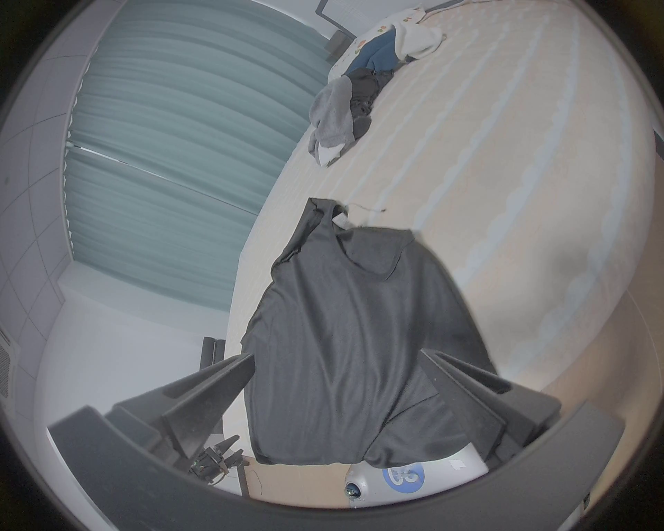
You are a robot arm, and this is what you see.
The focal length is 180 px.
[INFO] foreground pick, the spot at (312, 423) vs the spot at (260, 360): spot at (312, 423)
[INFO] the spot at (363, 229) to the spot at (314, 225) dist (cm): 16.2
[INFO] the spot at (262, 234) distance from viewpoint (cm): 89.3
